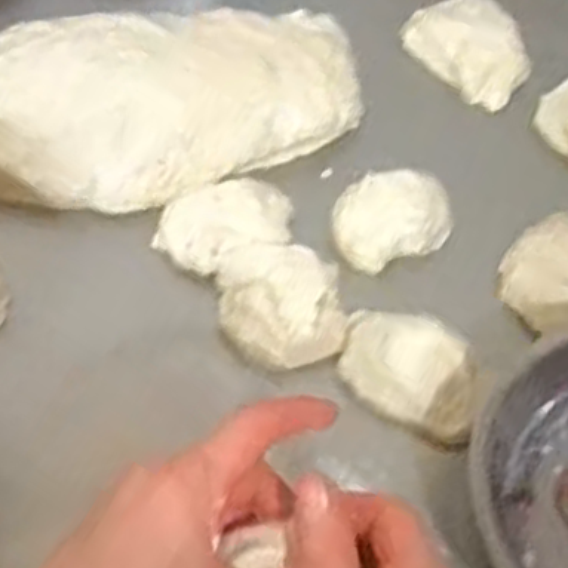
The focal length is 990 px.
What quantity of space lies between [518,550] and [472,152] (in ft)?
0.959

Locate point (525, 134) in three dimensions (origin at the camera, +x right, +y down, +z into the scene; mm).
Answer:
(181, -113, 756)

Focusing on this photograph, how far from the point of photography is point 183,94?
67.5 centimetres

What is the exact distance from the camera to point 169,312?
2.151 ft

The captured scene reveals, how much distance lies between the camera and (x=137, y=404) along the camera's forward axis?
0.640 metres

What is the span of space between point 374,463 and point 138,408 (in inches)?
6.00

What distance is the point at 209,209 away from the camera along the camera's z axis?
0.661 m

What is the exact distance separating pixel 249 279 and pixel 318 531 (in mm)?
264

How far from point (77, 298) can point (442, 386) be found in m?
0.242

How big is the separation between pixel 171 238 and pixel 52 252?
8.3 centimetres

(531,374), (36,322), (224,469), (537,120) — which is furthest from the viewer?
(537,120)

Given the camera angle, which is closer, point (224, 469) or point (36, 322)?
point (224, 469)

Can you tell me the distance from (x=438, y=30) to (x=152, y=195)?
0.854ft

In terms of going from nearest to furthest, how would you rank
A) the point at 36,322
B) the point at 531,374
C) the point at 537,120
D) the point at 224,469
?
the point at 224,469
the point at 531,374
the point at 36,322
the point at 537,120

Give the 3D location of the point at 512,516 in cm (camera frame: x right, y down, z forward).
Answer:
(13.2, 13.5, 60.1)

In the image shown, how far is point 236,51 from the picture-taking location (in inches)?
27.84

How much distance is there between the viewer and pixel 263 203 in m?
0.678

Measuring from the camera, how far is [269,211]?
2.225 feet

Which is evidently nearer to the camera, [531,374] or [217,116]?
[531,374]

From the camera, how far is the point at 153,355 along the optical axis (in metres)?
0.648

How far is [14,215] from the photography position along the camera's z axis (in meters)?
0.684

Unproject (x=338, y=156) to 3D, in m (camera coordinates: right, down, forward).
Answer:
(0.040, -0.094, 0.729)
